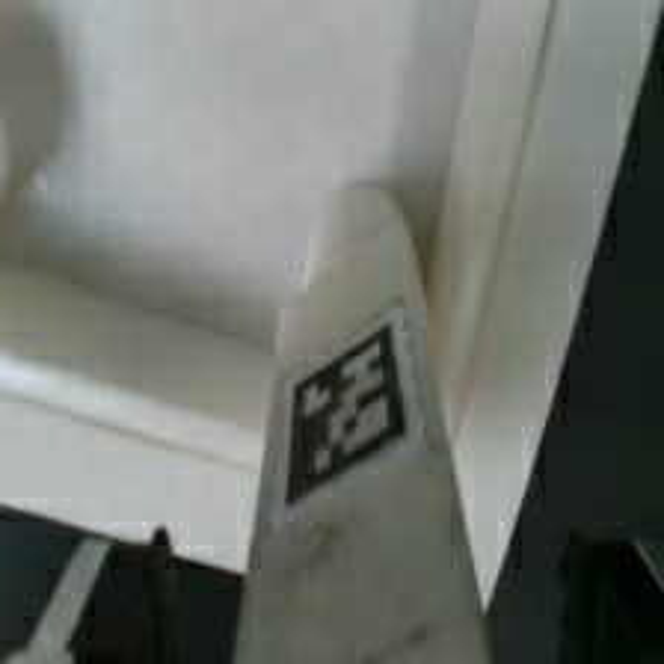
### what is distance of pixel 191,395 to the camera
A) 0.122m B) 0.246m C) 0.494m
A) 0.122m

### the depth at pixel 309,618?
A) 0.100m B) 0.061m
B) 0.061m

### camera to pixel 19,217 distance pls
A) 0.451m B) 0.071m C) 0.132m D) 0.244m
C) 0.132m

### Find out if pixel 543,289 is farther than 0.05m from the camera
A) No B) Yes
B) Yes

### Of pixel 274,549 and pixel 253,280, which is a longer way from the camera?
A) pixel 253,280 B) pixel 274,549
A) pixel 253,280

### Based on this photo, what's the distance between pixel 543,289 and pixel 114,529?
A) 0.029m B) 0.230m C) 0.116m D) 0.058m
C) 0.116m

